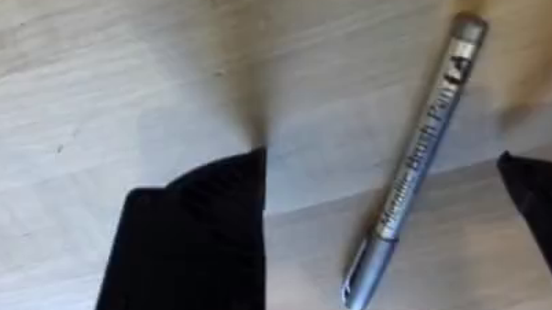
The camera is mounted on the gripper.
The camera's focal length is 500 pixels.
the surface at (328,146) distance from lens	8.3 inches
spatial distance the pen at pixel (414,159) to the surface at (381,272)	2.3 inches
